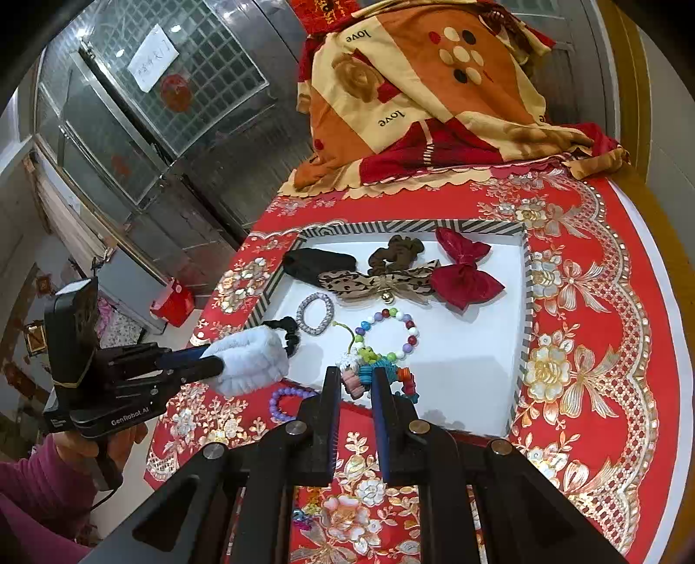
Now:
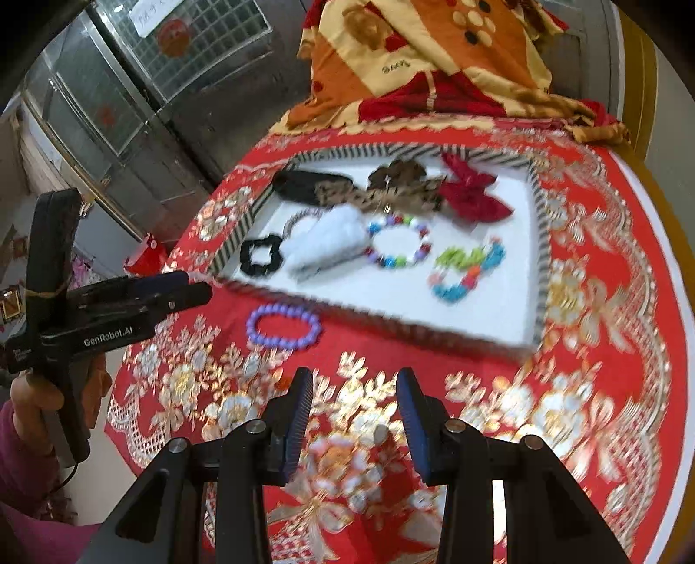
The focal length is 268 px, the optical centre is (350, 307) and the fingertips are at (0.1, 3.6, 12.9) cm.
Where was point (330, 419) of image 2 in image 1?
[340, 484]
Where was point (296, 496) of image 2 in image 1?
[313, 540]
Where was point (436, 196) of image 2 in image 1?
[430, 282]
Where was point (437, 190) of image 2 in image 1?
[429, 277]
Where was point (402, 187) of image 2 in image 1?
[398, 275]
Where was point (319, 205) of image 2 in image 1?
[326, 289]
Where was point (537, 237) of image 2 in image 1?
[524, 312]
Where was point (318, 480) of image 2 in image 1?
[330, 529]
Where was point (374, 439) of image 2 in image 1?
[374, 500]
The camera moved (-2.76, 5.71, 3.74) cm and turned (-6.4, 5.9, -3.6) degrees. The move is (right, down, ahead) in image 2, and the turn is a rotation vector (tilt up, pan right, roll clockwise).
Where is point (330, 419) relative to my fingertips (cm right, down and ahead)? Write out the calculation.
In image 1: (340, 484)
Lens distortion: too large to triangulate
Depth by eye ≈ 19.7 cm
Right of the camera ≈ -1.5 cm
Down from the camera ≈ 8.8 cm
Offset = (right, down, depth) - fingertips = (-1.5, 8.8, 19.7) - (0.1, 3.6, 12.9) = (-1.6, 5.2, 6.8) cm
Between the fingers? no
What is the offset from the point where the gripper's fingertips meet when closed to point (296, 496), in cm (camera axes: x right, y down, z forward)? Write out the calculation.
In image 1: (313, 540)
Lens distortion: too large to triangulate
Depth by eye ≈ 17.2 cm
Right of the camera ≈ -4.3 cm
Down from the camera ≈ 15.1 cm
Offset = (right, down, depth) - fingertips = (-4.3, 15.1, 17.2) - (0.1, 3.6, 12.9) = (-4.4, 11.5, 4.3) cm
Between the fingers? no
